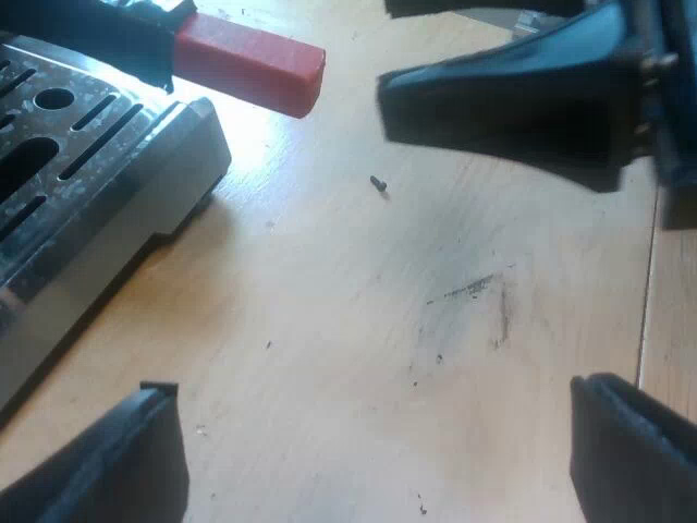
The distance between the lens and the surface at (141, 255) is 34.6 centimeters.
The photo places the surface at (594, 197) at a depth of 43.3 centimeters.
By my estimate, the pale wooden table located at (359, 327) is 33.4 centimeters from the camera.
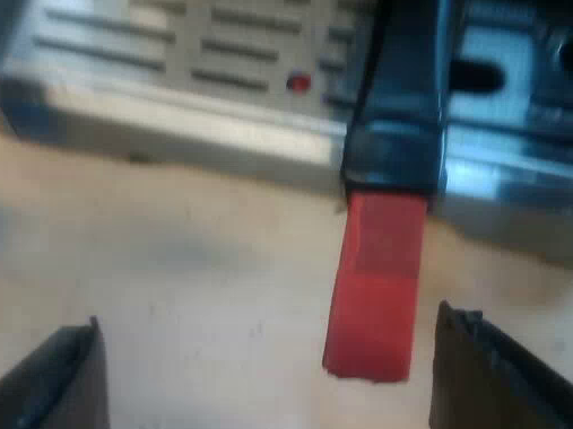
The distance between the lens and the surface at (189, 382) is 32.2 centimeters.
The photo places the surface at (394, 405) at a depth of 30.8 centimeters.
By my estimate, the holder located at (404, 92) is 19.1 centimeters from the camera.
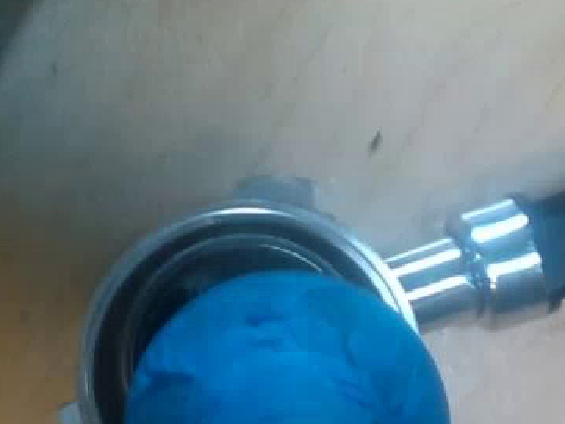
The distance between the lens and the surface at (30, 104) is 19.8 centimeters.
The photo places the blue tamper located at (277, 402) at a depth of 11.3 centimeters.
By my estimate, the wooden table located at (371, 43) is 20.9 centimeters from the camera.
